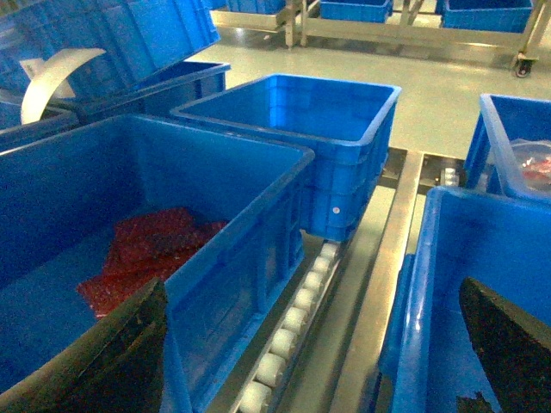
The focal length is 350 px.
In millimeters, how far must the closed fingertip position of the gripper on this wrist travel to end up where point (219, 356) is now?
280

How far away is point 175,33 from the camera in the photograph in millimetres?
769

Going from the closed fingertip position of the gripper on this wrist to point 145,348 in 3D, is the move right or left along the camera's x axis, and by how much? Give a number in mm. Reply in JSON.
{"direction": "left", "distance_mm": 41}

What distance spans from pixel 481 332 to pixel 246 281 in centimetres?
28.4

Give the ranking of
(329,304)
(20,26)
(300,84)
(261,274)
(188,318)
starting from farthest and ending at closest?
1. (300,84)
2. (20,26)
3. (329,304)
4. (261,274)
5. (188,318)

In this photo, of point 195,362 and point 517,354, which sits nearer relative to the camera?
point 517,354

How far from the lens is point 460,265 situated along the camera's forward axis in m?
0.402

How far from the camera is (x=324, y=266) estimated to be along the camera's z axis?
0.516m

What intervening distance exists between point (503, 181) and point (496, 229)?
0.207 ft

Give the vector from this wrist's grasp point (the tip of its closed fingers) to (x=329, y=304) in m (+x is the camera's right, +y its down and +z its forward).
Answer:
(0.058, 0.109, 0.407)

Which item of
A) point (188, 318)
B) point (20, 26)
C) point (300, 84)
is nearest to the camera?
point (188, 318)

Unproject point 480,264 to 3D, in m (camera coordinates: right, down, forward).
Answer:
(0.224, 0.057, 0.392)

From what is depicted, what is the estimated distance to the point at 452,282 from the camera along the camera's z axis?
16.41 inches

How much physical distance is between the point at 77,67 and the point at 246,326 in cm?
48.8

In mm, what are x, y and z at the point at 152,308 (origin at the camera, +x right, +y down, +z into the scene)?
(-33, 24, 88)

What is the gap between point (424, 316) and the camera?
21.9 cm

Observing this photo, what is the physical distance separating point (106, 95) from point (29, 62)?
0.588 ft

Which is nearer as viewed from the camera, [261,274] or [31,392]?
[31,392]

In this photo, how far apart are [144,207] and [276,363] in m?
0.378

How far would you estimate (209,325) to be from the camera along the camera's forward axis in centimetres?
30.1

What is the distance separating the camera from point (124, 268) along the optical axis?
1.443 feet

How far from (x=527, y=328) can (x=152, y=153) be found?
22.63 inches

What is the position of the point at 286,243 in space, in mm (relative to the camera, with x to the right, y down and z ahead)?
(3, 37, 436)

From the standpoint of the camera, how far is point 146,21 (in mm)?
697

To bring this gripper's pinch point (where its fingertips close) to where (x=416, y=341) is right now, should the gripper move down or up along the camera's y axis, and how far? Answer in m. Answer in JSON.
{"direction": "down", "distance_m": 0.052}

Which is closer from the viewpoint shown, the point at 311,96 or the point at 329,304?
the point at 329,304

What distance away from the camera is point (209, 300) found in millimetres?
287
